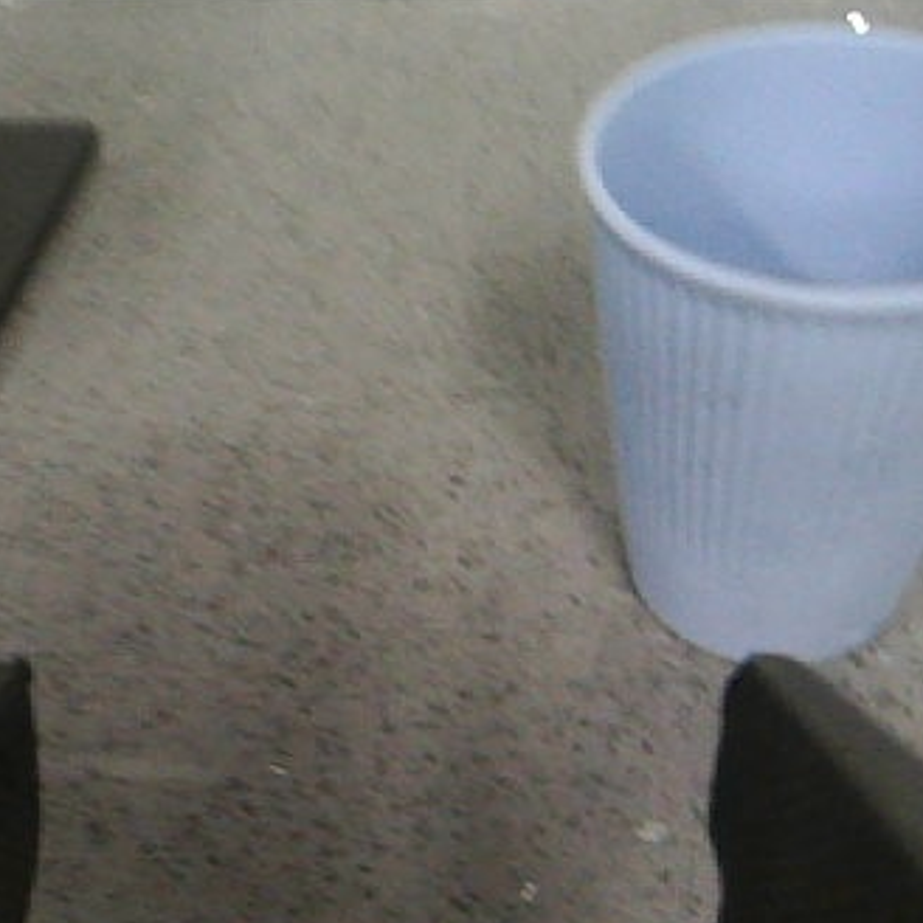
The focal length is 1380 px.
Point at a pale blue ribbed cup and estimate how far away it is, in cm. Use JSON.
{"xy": [848, 218], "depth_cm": 26.5}
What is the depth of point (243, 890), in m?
0.254
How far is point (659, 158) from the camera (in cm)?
26.1
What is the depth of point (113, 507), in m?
0.327
